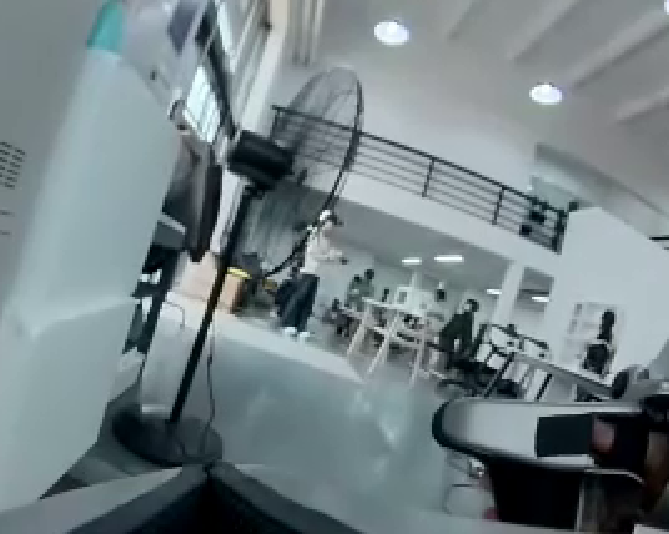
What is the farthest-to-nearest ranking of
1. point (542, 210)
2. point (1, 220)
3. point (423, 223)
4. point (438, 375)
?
point (542, 210), point (423, 223), point (438, 375), point (1, 220)

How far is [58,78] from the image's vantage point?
1.480ft

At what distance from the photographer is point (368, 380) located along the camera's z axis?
3.45m

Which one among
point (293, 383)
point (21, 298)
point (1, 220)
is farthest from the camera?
point (293, 383)

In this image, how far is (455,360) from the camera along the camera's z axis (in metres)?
4.80

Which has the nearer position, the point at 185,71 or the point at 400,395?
the point at 185,71

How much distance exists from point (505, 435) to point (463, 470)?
7.569ft

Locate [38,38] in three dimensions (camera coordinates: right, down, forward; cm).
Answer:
(-38.5, -34.0, 37.5)

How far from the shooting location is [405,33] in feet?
17.97

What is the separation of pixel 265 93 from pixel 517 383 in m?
6.03

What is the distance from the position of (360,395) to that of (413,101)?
15.770ft

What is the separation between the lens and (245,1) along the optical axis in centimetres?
393.9

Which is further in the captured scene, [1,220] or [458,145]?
[458,145]

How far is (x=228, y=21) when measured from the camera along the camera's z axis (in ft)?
11.29

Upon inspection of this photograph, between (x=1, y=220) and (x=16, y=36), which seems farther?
(x=1, y=220)

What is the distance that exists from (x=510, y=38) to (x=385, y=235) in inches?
137.72

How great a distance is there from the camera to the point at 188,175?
7.103ft

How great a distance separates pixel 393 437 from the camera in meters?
2.24

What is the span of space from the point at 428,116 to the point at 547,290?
3.59 metres

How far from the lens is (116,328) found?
86.4cm

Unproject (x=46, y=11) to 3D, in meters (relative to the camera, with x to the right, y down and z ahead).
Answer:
(-0.371, -0.381, 0.370)

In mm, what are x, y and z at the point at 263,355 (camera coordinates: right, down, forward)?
(-549, 721, 2991)

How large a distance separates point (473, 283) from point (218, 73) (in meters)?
4.97
